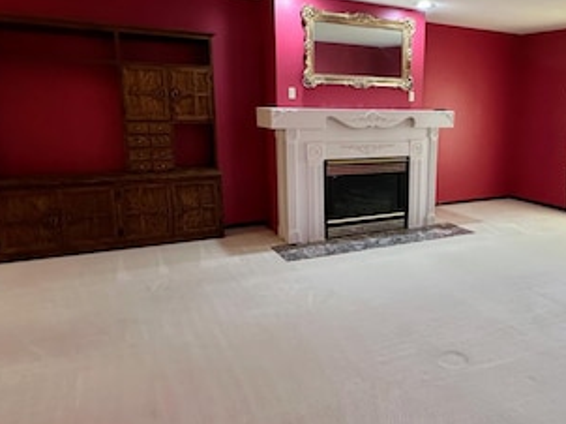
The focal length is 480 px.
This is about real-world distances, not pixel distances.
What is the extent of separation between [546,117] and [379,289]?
425 cm

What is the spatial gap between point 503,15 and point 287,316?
430 cm

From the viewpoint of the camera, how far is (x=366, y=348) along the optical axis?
9.08 feet

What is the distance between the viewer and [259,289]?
3794mm

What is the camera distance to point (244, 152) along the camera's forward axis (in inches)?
220

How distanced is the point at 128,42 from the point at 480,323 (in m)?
4.25

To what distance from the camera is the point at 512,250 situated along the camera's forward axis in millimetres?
4348

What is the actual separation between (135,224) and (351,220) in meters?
2.15

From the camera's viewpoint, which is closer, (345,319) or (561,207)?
(345,319)

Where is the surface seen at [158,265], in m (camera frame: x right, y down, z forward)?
(-1.00, 0.46, 4.53)

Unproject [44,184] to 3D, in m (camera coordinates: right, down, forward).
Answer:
(-1.99, -0.25, 4.81)

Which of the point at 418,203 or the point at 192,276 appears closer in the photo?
the point at 192,276

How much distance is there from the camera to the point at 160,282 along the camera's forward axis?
4.09 m

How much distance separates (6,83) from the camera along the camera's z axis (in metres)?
4.90

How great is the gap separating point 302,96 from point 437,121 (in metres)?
1.61

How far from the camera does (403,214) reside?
17.8 ft

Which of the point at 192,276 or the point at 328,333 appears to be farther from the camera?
the point at 192,276

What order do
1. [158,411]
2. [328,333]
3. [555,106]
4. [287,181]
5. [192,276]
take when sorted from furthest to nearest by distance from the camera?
[555,106] → [287,181] → [192,276] → [328,333] → [158,411]

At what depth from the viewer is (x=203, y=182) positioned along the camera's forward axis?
17.0ft

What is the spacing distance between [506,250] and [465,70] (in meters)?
3.00

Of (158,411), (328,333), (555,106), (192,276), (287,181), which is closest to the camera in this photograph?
(158,411)

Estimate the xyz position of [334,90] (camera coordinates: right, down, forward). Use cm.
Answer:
(61, -131, 512)

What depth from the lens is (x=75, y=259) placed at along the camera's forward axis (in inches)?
189
